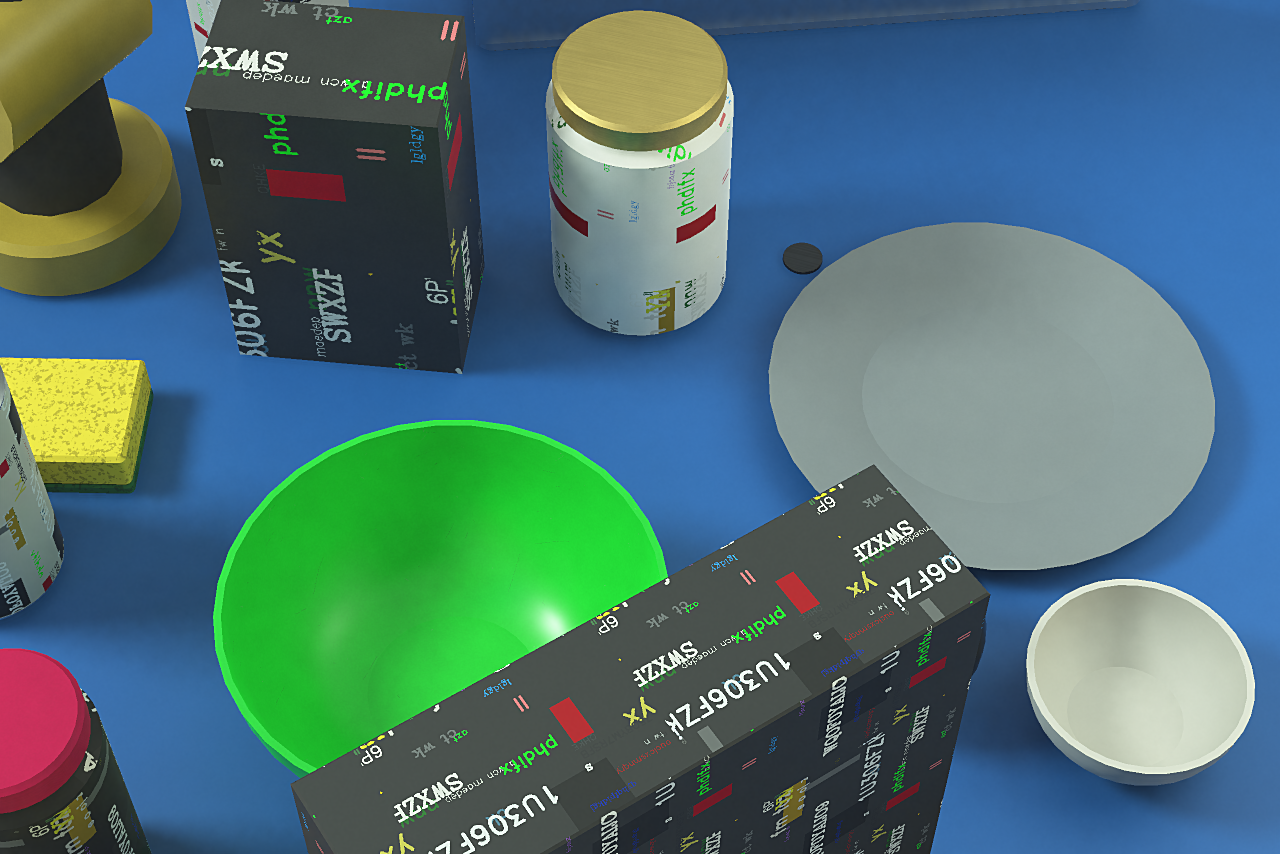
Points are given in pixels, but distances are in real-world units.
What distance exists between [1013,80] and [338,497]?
443 millimetres

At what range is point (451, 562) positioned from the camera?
3.097 feet

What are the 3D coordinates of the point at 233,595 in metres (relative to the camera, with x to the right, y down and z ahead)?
(-0.162, 0.067, 0.876)

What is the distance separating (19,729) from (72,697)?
2.1 centimetres

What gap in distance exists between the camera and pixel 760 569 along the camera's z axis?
627 millimetres

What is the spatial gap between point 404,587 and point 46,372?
0.648 feet

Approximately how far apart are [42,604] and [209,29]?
0.326 m

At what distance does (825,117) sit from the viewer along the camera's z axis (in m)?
1.128

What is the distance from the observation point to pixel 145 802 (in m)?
0.889

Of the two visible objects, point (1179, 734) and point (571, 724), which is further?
point (1179, 734)

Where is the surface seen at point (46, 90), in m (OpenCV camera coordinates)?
(-0.258, -0.146, 0.959)

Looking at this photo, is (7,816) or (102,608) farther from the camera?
(102,608)

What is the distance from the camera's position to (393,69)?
0.917m

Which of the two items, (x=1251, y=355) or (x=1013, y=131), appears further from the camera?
(x=1013, y=131)

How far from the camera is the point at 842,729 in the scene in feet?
2.066

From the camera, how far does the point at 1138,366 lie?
1015mm

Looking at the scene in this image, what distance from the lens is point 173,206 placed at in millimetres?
1068
